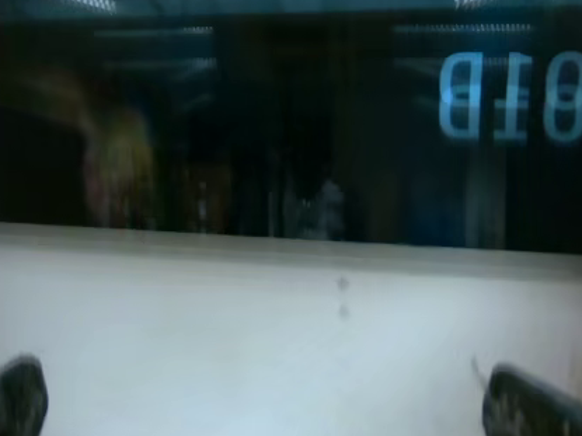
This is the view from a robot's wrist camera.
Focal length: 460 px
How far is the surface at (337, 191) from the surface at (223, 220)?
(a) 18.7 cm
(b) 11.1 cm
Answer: a
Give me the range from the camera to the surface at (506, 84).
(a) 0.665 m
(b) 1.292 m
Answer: a
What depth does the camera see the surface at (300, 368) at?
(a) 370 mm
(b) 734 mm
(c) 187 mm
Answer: b
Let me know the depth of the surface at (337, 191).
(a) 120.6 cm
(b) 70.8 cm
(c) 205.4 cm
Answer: b
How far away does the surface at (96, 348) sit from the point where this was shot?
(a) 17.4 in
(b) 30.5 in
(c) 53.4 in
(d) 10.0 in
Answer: b
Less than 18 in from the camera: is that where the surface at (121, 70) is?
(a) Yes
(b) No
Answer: b
